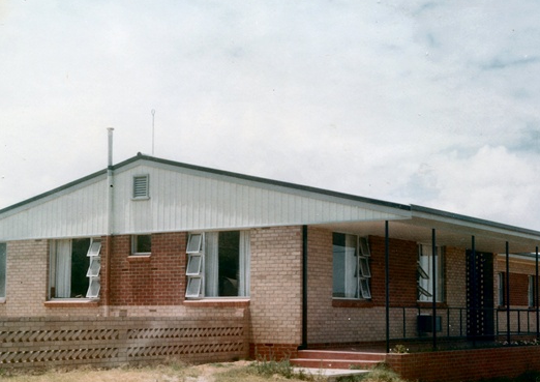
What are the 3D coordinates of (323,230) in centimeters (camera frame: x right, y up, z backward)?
(114, -84, -1763)

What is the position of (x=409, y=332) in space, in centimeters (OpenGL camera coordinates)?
(349, -356, -2050)

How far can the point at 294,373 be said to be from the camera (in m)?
14.9

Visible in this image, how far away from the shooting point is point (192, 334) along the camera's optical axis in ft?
54.0

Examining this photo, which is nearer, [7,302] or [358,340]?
[358,340]

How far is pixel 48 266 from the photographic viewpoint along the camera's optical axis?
2181cm

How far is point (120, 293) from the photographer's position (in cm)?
2014

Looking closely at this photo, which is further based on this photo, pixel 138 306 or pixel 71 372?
pixel 138 306

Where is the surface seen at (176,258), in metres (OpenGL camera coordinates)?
(-2.14, -1.55, -19.16)

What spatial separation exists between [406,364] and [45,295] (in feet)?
34.9

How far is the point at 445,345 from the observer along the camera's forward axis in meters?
18.9

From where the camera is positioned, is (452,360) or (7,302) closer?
(452,360)

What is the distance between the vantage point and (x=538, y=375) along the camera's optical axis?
18906mm

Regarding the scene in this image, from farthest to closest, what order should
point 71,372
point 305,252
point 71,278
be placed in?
point 71,278, point 305,252, point 71,372

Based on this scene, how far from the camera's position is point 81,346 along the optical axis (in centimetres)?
1458

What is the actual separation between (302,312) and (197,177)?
4053mm

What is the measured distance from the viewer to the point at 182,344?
53.1 feet

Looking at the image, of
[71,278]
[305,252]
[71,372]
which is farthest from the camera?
[71,278]

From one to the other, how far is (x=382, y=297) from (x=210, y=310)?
4.05m

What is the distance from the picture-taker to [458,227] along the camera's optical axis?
1750 centimetres

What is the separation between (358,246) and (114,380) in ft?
24.6

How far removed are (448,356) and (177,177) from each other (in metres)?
7.32

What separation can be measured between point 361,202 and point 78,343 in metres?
5.81
